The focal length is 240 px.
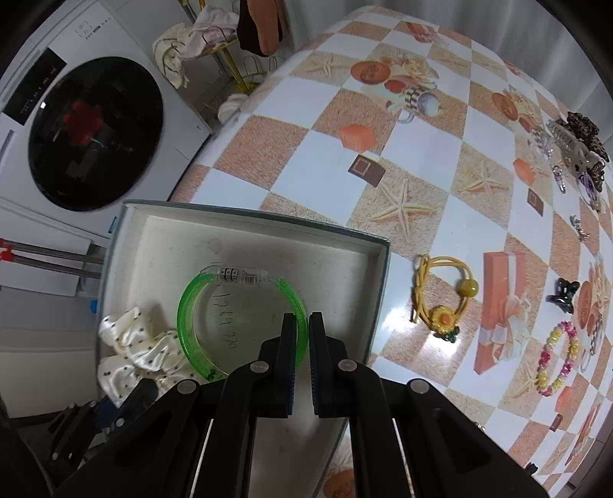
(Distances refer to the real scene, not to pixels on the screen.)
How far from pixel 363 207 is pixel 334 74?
16.0 cm

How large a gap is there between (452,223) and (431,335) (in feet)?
0.27

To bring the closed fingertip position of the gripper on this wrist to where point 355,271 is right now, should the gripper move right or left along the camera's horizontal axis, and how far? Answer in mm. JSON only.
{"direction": "right", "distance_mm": 35}

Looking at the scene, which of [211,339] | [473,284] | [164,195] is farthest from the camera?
[164,195]

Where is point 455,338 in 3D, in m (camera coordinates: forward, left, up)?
(0.128, -0.104, -0.052)

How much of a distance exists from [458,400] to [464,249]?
115mm

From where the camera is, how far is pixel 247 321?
15.6 centimetres

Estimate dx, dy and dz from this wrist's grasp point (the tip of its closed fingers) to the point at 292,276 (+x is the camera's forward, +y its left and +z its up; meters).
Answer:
(0.029, 0.006, 0.027)

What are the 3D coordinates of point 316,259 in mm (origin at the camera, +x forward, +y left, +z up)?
(157, -11, 1)

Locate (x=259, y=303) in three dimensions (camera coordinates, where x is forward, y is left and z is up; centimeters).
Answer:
(15.7, 2.8, -2.9)

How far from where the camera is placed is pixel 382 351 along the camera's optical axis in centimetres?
14.4

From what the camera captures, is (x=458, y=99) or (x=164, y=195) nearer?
(x=458, y=99)

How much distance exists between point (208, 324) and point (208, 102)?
1.25 meters

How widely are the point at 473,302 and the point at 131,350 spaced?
0.25m

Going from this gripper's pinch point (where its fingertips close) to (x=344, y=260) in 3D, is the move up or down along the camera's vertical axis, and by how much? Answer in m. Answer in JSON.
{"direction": "up", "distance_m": 0.037}

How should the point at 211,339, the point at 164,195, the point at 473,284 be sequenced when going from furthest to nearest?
the point at 164,195
the point at 211,339
the point at 473,284

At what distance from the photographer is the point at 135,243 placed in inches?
7.26

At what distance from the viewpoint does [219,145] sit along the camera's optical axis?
19.3 cm

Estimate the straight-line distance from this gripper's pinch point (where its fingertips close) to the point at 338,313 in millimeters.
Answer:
31

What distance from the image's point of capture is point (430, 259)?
147 millimetres

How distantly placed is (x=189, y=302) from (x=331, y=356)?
9.1cm

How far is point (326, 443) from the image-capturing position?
136 mm

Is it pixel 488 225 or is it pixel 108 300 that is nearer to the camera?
pixel 488 225

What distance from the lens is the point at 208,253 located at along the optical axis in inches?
6.71

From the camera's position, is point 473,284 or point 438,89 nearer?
point 473,284

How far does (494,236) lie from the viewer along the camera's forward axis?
14.0 cm

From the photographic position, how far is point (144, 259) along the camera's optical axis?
184 mm
